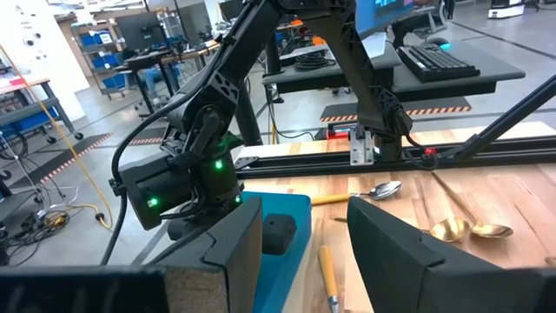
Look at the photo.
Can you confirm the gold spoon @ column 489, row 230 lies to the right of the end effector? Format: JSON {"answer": true}
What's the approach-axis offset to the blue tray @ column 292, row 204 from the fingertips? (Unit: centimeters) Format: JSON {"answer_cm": 34.2}
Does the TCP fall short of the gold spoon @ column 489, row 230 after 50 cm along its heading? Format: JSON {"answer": false}
